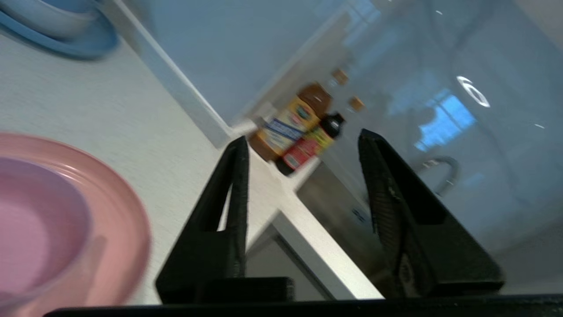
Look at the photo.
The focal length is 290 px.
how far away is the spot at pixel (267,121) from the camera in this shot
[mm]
around 649 mm
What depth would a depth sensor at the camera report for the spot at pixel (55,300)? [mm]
around 239 mm
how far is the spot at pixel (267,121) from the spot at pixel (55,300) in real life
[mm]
around 484 mm
